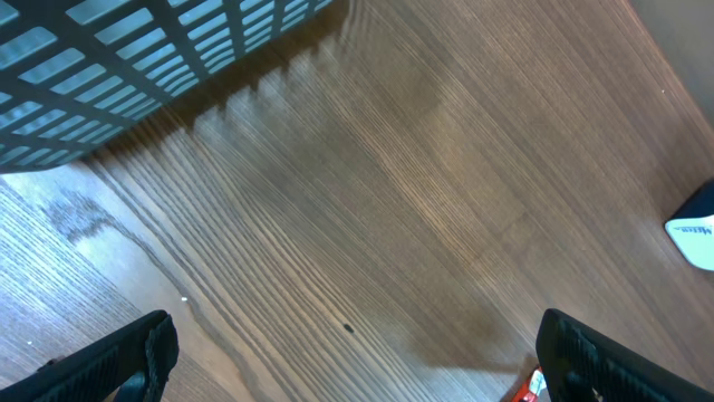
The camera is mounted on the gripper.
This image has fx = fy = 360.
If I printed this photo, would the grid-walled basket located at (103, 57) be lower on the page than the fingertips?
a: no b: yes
a: no
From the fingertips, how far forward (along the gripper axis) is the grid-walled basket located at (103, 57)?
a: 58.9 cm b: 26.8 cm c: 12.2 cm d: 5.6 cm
c: 12.2 cm
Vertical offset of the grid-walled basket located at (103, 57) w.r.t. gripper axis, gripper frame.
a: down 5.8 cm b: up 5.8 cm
b: up 5.8 cm
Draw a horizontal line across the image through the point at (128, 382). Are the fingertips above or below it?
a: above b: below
a: above
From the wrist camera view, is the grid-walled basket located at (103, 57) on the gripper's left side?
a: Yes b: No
a: Yes
